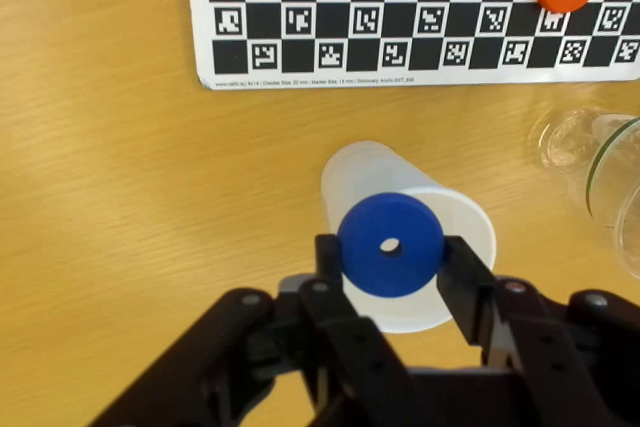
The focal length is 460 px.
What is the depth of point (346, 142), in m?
0.32
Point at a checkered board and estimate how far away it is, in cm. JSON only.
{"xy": [297, 29], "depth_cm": 26.9}
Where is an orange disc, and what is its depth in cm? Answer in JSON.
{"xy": [564, 0], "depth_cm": 27.3}
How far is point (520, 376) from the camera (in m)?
0.09
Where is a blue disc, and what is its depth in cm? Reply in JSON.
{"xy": [390, 269], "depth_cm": 15.6}
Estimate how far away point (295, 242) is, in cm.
34.6
